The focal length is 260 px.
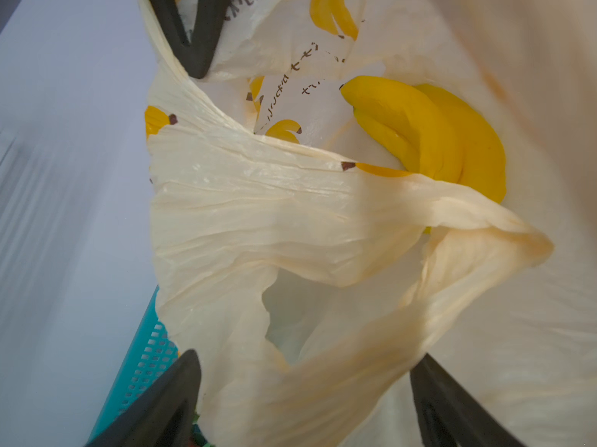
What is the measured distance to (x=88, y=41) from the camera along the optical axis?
1.320 feet

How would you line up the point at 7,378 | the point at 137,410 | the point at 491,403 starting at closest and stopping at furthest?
the point at 137,410 < the point at 491,403 < the point at 7,378

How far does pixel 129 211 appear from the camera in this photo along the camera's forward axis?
0.434 m

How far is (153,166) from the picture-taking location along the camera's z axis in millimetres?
135

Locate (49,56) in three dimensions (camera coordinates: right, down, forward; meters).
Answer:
(-0.351, -0.222, 0.372)

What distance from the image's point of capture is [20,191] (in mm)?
349

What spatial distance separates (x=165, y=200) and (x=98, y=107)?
0.402m

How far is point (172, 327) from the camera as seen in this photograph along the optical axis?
0.442 feet

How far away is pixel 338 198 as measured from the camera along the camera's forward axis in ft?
0.377

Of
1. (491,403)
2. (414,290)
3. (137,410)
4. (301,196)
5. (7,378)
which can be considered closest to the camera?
(137,410)

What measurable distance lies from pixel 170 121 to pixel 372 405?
14.6cm

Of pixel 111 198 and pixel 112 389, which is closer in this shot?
pixel 112 389

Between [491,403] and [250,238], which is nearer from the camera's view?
[250,238]

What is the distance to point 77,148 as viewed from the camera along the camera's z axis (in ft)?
1.281

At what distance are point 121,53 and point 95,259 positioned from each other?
31.8 cm

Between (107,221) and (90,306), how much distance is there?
120 millimetres

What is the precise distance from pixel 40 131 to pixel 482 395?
22.52 inches

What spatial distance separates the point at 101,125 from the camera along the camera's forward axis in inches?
16.20

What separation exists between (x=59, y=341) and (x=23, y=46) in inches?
14.88

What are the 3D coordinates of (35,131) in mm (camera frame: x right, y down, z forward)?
(-358, -117, 360)

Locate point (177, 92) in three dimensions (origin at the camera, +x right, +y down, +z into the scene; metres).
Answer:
(-0.059, -0.061, 0.128)

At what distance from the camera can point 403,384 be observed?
22.4cm

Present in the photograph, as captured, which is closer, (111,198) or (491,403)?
(491,403)
